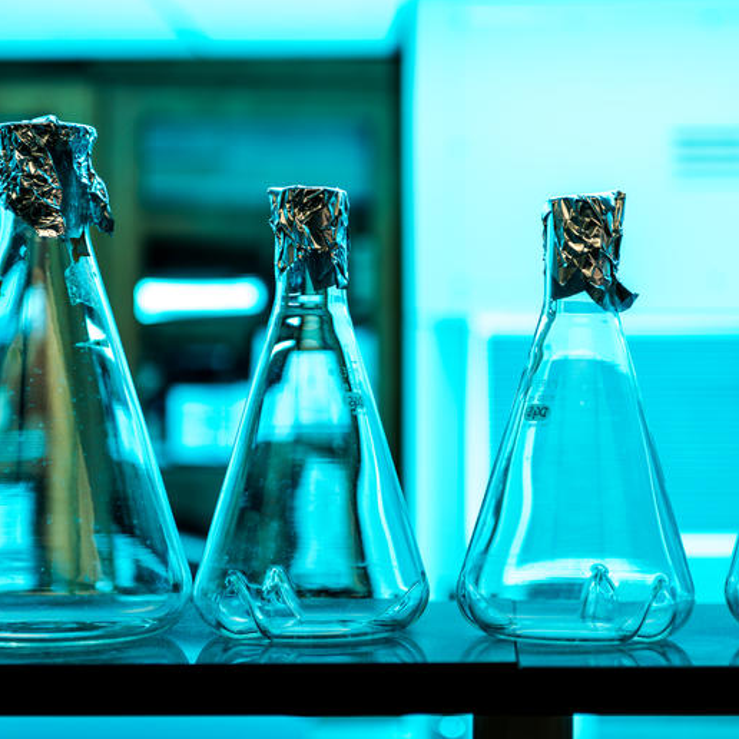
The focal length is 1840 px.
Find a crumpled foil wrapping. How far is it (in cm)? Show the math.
Location: (49, 175)
Opposite edges: (5, 123), (105, 231)
Size in pixels = √((105 − 5)² + (231 − 123)²) = 147 px
Real size ≈ 7.9 cm
Depth = focal length × real size / size in pixels = 1840 × 7.9 / 147 = 98.9 cm
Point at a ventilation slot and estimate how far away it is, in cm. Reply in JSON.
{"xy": [713, 153], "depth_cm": 351.4}
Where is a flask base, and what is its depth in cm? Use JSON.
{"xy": [39, 617], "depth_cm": 95.8}
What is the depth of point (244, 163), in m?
3.888
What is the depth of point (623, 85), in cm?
351.1
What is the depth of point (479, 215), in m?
3.525
